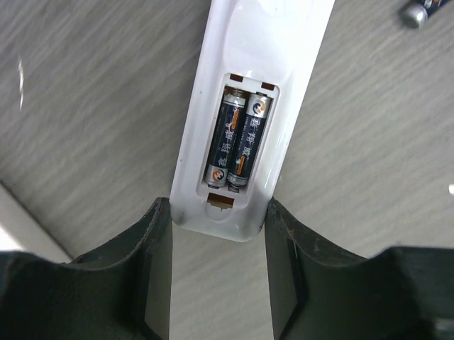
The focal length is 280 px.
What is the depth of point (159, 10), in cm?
13.1
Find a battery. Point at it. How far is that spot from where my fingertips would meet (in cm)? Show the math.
Where the fingertips would meet: pixel (221, 205), depth: about 14.9 cm
Battery: pixel (246, 146), depth: about 12.5 cm
Forward = object depth - fingertip depth = 12.5 - 14.9 = -2.4 cm
Right of the fingertips: about 1.2 cm
Down from the fingertips: about -2.9 cm
Straight-line distance = sqrt(forward^2 + right^2 + down^2) = sqrt((-2.4)^2 + 1.2^2 + (-2.9)^2) = 4.0 cm
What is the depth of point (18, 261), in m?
0.036
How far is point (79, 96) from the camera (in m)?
0.146
